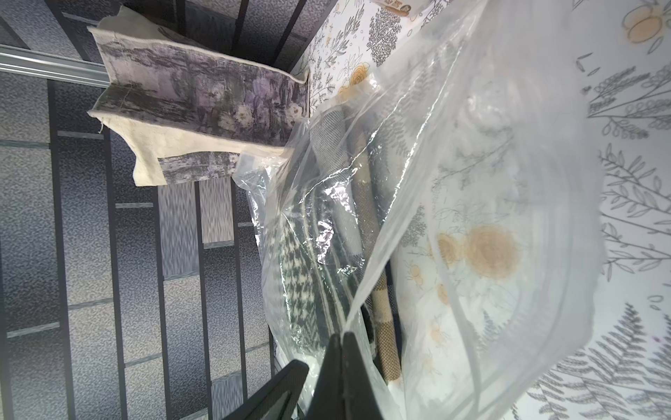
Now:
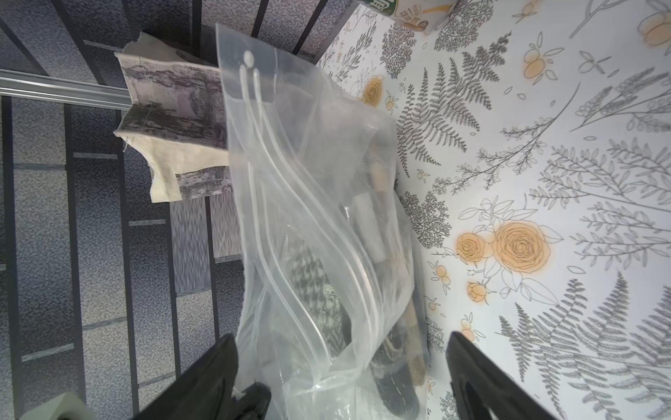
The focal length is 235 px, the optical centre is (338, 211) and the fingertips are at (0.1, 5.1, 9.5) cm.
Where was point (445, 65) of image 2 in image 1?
[428, 54]
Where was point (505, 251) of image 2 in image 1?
[475, 255]
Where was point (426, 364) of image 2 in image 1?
[400, 362]
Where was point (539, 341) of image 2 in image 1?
[502, 348]
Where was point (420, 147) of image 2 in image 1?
[401, 142]
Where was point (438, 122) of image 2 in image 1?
[418, 116]
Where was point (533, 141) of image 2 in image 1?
[508, 142]
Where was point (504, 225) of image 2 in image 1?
[476, 228]
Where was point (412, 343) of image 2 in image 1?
[385, 339]
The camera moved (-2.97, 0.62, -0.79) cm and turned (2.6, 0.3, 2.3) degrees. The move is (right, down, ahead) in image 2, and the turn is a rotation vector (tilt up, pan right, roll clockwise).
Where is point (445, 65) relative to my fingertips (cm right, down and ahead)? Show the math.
In image 1: (428, 54)
Lens distortion: small
With the camera's turn undone = (428, 54) rotated by (-2.6, -0.3, -2.3) degrees = (418, 66)
Disparity in x = 418 - 445 = -27 px
Pixels from centre = 418 - 338 = 80 px
Depth = (focal length · move right - pixels from centre · move ahead) / disparity = (235 · (-2.97) - 80 · (-0.79)) / (-27) = (-697.95 - (-63.2)) / (-27) = -634.75 / (-27) = 23.5 cm
Right of the camera ≈ 10.6 cm
Down from the camera ≈ -13.7 cm
Offset = (right, down, depth) - fingertips = (10.6, -13.7, 23.5) - (0.1, 5.1, 9.5) = (10.5, -18.8, 14.0) cm
Would the fingertips close on that exact spot? no
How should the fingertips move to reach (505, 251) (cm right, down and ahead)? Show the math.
In image 1: (475, 255)
Lens distortion: small
With the camera's turn undone = (475, 255) rotated by (-2.6, -0.3, -2.3) degrees = (476, 260)
Disparity in x = 476 - 505 = -29 px
Pixels from centre = 476 - 338 = 138 px
Depth = (focal length · move right - pixels from centre · move ahead) / disparity = (235 · (-2.97) - 138 · (-0.79)) / (-29) = (-697.95 - (-109.02)) / (-29) = -588.93 / (-29) = 20.3 cm
Right of the camera ≈ 14.4 cm
Down from the camera ≈ 3.2 cm
Offset = (right, down, depth) - fingertips = (14.4, 3.2, 20.3) - (0.1, 5.1, 9.5) = (14.3, -1.9, 10.8) cm
Would the fingertips close on that exact spot? no
